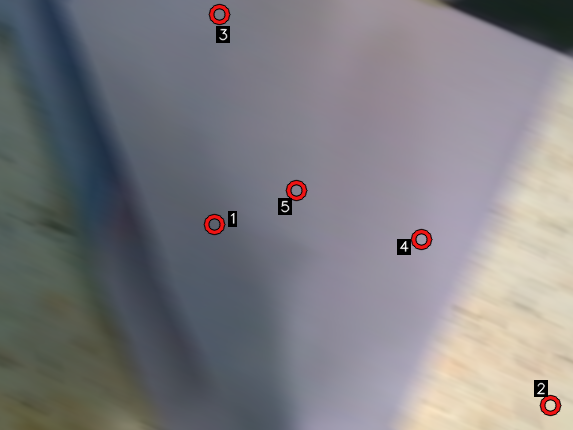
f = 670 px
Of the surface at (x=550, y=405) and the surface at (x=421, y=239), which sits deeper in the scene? surface at (x=550, y=405)
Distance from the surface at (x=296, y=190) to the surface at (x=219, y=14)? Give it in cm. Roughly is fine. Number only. 3
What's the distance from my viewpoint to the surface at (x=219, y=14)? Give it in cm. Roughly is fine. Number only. 9
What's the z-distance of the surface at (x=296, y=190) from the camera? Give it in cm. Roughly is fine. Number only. 10
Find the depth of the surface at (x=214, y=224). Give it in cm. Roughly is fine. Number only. 10
